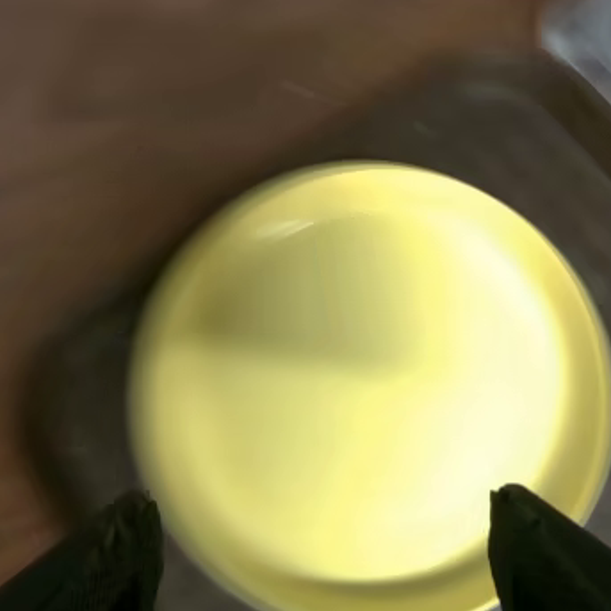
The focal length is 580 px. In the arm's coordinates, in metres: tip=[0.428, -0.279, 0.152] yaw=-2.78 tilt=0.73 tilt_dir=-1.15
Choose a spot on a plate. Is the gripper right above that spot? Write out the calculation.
Plate: pixel (374, 367)
Going straight down, the gripper lands at: (332, 490)
Error right in the image ≈ 0.019 m
Error up in the image ≈ 0.052 m
Image right, in the arm's axes = (cos(yaw), sin(yaw)) = (cos(-2.78), sin(-2.78)) = (-0.935, -0.354)
Image up, in the arm's axes = (-sin(yaw), cos(yaw)) = (0.354, -0.935)
Move = error right · image right + error up · image up = 0.019 · (-0.935, -0.354) + 0.052 · (0.354, -0.935) = (0.001, -0.055) m
Target = tip + move = (0.428, -0.279) + (0.001, -0.055) = (0.429, -0.334) m
Distance to move = √(0.001² + (-0.055)²) = 0.055 m
Lined up (within 0.02 m)? 0.055 ≥ 0.02, so no
